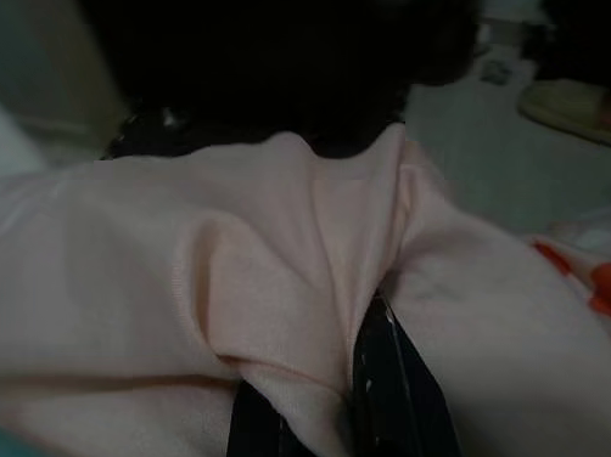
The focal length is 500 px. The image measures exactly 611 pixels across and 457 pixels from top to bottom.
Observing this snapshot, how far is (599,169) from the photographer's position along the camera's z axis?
904 millimetres

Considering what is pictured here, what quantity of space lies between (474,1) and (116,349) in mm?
1011

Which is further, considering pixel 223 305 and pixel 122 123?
pixel 122 123

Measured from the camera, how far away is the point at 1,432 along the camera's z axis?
3.56 inches

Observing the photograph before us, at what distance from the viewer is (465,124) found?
98.5 cm

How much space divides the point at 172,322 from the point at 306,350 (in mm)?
25

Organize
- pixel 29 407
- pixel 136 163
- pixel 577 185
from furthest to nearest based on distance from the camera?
1. pixel 577 185
2. pixel 136 163
3. pixel 29 407

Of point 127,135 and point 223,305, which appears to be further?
point 127,135

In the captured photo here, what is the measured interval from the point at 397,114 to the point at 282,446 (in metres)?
0.981

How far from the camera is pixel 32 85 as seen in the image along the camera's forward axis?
2.818 ft

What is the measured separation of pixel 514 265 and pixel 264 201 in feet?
0.176

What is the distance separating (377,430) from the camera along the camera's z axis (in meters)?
0.068

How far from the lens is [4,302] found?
116mm

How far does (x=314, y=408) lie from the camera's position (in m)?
0.070

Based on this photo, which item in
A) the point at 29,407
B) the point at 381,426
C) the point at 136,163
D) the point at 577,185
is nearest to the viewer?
the point at 381,426

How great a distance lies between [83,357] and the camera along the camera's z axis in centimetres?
9.7

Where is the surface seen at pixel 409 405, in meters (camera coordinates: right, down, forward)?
(0.015, 0.025, 0.071)

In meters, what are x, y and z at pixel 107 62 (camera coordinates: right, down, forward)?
(-0.355, -0.298, 0.887)

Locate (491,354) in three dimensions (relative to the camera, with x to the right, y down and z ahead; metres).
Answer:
(0.036, 0.024, 0.096)

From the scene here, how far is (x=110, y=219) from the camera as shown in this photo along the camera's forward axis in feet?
0.360

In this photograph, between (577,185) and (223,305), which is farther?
(577,185)
